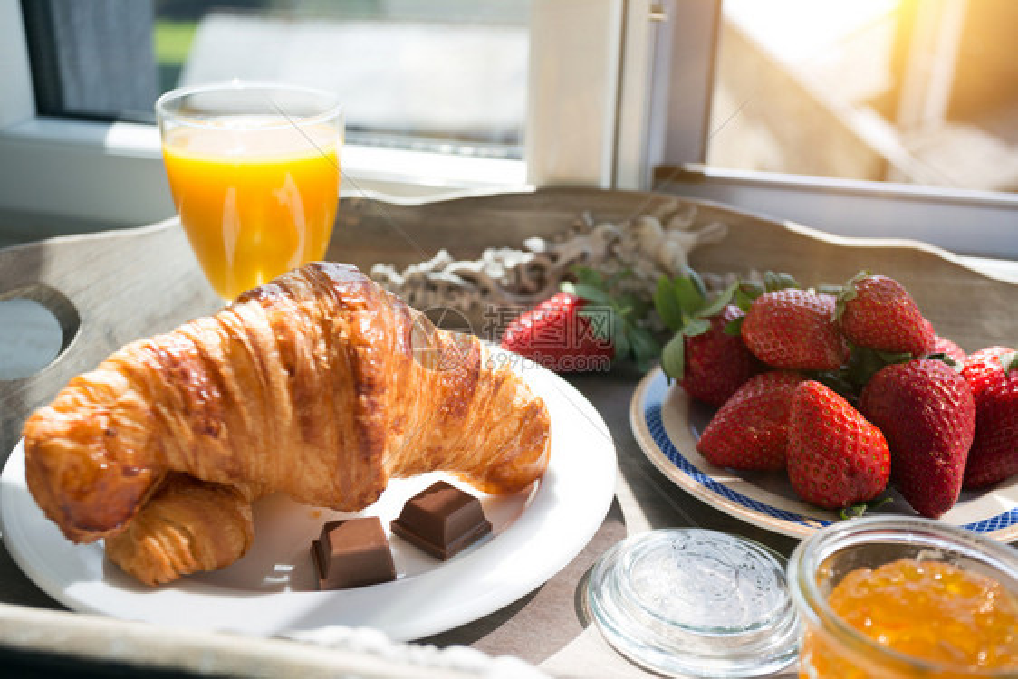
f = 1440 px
Tell me the distance between the red strawberry located at (924, 430) and the glass of orange juice located at (252, 176). No need to be exact.
=> 25 cm
So how far away from us is the chocolate piece located at (442, 520) in this picture? No need to be exact.
=> 41 cm
How wide should I open the fingers to get around the chocolate piece located at (442, 520)? No need to be exact.
=> 2 cm
If you measured the golden croissant located at (274, 422) with a tape, what would you get along its longest side? No need to be exact.
=> 14 cm
The length of the red strawberry located at (924, 430) is what? No need to be exact.
=> 5 cm
In terms of distance to the camera, which is greater: the glass of orange juice located at (252, 176) or the golden croissant located at (274, 422)?
=> the glass of orange juice
